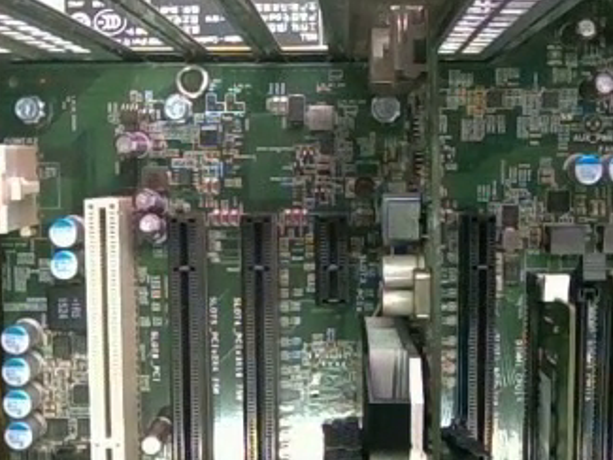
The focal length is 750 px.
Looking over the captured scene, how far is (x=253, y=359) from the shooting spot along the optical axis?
21.4 cm

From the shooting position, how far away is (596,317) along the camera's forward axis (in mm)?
204

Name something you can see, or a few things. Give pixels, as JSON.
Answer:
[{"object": "gpu", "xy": [391, 413]}]

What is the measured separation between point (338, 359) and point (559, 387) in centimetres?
6.3

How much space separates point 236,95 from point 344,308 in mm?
67

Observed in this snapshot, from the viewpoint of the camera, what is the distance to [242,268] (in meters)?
0.212

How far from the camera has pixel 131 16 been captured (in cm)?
15.7

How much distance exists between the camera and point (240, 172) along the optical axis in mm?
211

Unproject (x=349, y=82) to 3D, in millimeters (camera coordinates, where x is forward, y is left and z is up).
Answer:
(208, -12, 42)

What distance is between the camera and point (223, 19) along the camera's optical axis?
162 mm

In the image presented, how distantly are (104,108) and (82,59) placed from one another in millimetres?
14

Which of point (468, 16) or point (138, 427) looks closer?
point (468, 16)

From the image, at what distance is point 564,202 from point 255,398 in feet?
0.342

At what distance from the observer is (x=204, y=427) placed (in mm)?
216

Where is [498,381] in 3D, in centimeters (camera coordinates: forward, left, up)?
(21.1, -5.5, -4.4)

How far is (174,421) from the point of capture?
0.705 ft

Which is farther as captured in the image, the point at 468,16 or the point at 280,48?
the point at 280,48
